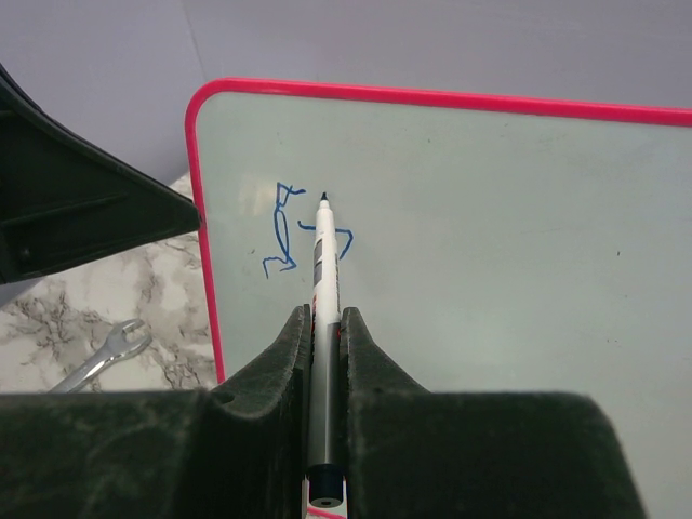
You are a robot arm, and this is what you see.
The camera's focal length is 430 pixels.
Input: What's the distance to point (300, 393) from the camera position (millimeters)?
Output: 90mm
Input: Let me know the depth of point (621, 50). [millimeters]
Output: 360mm
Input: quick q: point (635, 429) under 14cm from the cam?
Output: No
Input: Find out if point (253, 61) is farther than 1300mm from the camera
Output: No
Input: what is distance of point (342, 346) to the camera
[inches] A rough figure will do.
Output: 4in
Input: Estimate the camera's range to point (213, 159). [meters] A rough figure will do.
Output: 0.20m
